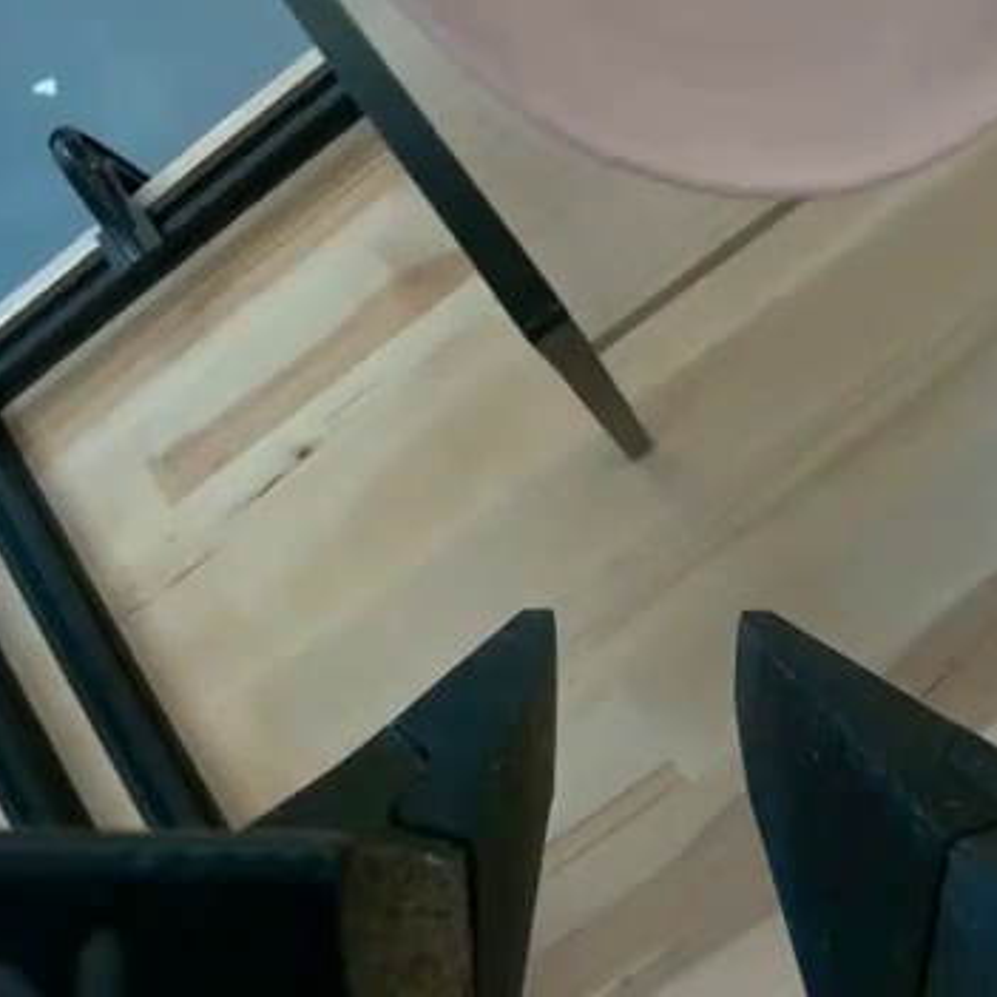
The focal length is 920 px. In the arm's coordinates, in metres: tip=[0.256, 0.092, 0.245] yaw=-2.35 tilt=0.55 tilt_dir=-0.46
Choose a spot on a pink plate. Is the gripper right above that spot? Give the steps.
Pink plate: at (742, 83)
Going straight down, the gripper lands at: (729, 650)
Error right in the picture ≈ 0.013 m
Error up in the picture ≈ 0.107 m
Picture right, in the arm's axes = (cos(yaw), sin(yaw)) = (cos(-2.35), sin(-2.35)) = (-0.703, -0.711)
Picture up, in the arm's axes = (-sin(yaw), cos(yaw)) = (0.711, -0.703)
Move = error right × picture right + error up × picture up = 0.013 × (-0.703, -0.711) + 0.107 × (0.711, -0.703) = (0.067, -0.084) m
Target = tip + move = (0.256, 0.092) + (0.067, -0.084) = (0.323, 0.008) m
Length of the move = √(0.067² + (-0.084)²) = 0.107 m
Lined up (within 0.02 m)? 0.107 ≥ 0.02, so no
